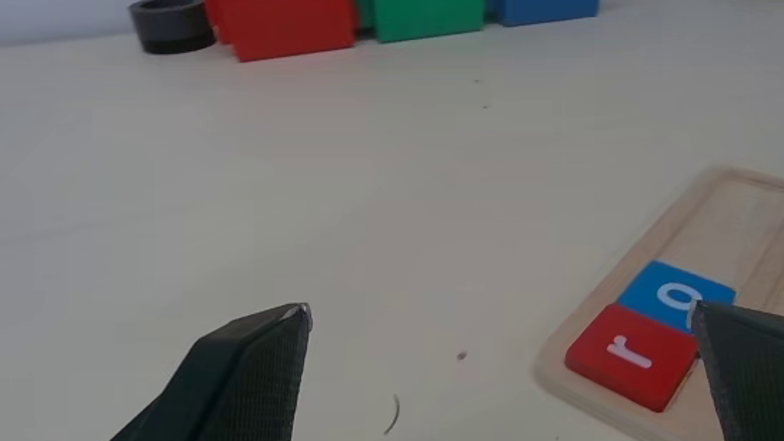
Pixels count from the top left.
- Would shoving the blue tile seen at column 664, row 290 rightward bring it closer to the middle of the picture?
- No
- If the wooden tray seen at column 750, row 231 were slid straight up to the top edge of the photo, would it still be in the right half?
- Yes
